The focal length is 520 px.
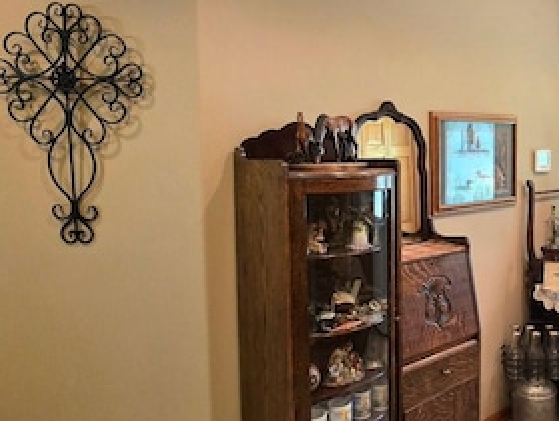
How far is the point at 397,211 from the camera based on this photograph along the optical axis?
185cm

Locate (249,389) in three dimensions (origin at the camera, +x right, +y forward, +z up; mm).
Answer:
(-75, 1961, -630)

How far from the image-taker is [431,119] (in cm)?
241

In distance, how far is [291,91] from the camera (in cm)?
202

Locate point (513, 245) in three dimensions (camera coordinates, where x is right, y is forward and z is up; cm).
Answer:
(135, 278, -20)

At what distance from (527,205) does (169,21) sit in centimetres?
212

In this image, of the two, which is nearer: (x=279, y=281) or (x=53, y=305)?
(x=279, y=281)

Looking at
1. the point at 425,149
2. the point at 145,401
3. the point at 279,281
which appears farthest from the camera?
the point at 425,149

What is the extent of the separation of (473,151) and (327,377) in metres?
1.40

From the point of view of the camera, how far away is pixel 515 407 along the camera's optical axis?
8.71 feet

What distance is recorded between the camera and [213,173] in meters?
1.88

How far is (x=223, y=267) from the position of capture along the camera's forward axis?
192 cm

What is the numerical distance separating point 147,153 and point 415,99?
3.92ft

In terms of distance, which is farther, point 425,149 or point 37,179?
point 425,149

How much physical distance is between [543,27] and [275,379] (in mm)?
2499

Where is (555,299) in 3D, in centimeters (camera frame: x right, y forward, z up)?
(152, 261, -49)

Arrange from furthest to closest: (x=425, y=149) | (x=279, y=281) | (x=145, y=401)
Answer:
(x=425, y=149) > (x=145, y=401) > (x=279, y=281)

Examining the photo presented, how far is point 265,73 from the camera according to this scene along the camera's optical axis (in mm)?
1960

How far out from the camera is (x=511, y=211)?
276cm

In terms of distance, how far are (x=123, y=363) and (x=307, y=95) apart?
116 cm

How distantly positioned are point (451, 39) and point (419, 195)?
2.67ft

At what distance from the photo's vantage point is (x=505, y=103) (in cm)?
269
